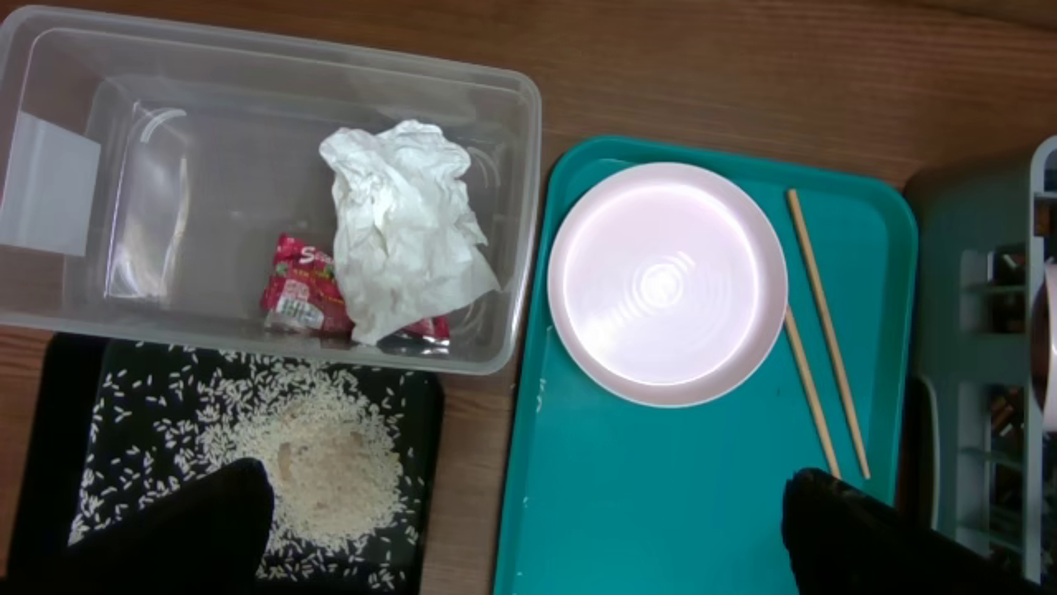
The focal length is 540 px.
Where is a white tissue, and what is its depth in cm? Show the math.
Pixel: (413, 271)
Endpoints: (383, 133), (425, 317)
Apparent size = √((425 - 383)² + (317 - 133)²) = 189 px
True size ≈ 13.6 cm
Distance from the camera = focal length × true size / apparent size = 540 × 13.6 / 189 = 38.9 cm
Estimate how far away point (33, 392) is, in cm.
38.8
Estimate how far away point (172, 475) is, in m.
0.392
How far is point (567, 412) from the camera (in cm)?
41.7
